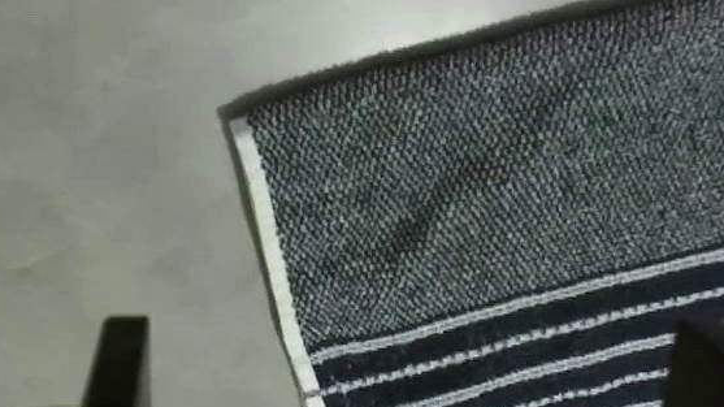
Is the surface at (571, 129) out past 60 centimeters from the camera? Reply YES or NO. NO
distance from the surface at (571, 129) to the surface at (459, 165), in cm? They're about 4.6 centimeters apart.
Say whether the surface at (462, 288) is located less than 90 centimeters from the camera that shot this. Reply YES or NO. YES
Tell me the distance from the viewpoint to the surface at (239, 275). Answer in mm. 418 millimeters from the camera.
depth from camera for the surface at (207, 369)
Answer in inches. Close to 17.2 inches.
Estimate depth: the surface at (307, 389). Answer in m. Looks like 0.436 meters.
